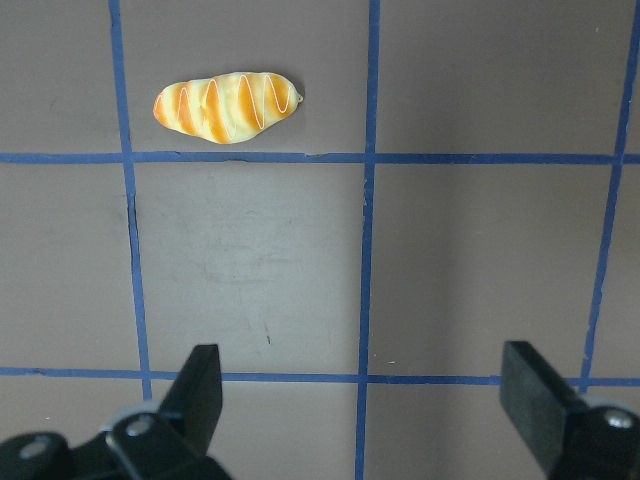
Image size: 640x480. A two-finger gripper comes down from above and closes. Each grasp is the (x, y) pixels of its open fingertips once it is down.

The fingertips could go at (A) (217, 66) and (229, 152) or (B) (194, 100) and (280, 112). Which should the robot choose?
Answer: A

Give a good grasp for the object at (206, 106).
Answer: [[223, 64], [234, 153]]

